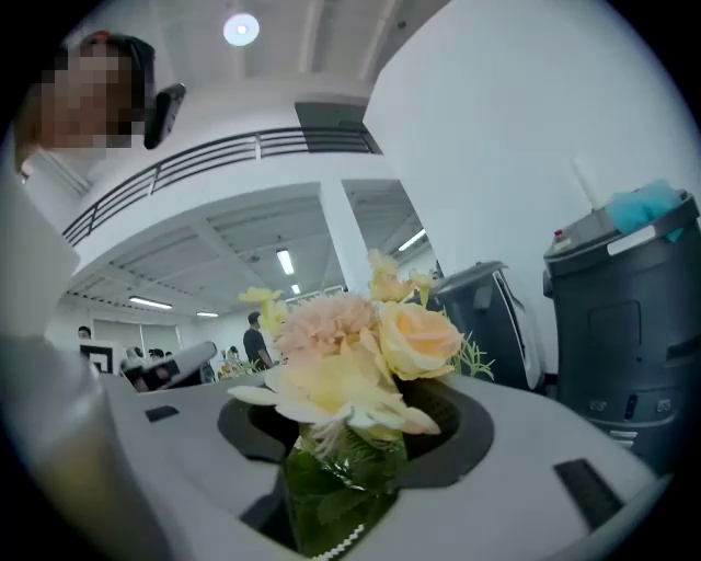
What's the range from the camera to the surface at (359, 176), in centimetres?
The camera is 162.9cm from the surface at (359, 176).
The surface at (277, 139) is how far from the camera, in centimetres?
Its depth is about 171.8cm.
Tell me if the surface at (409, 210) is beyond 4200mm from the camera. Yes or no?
no
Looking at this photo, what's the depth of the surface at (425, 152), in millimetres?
I'd say 1346mm.
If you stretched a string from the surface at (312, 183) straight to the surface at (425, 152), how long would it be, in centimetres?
My estimate is 118.4cm.
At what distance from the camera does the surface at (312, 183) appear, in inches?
58.2in, roughly.
